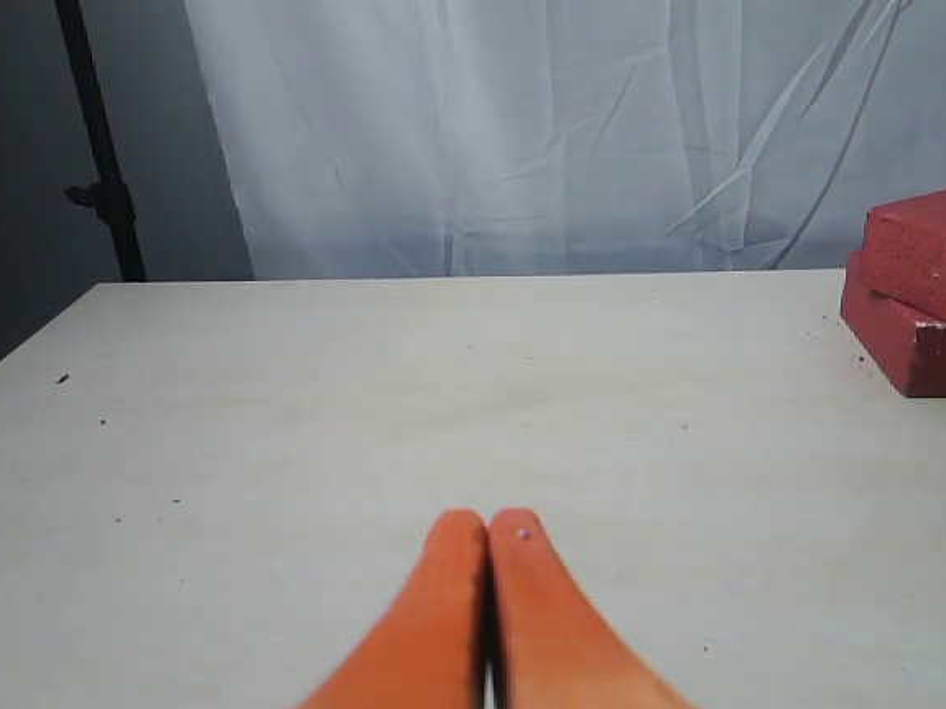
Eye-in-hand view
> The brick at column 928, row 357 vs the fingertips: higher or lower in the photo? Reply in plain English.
In the photo, the brick at column 928, row 357 appears higher than the fingertips.
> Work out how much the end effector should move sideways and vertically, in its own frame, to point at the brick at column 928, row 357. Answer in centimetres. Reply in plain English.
In the end effector's frame, pointing the fingers straight at the brick at column 928, row 357 calls for a shift of 26.2 centimetres to the right and 9.6 centimetres down.
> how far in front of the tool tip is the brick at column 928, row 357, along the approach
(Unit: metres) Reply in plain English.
To be level with the brick at column 928, row 357, the gripper must still advance 0.347 metres.
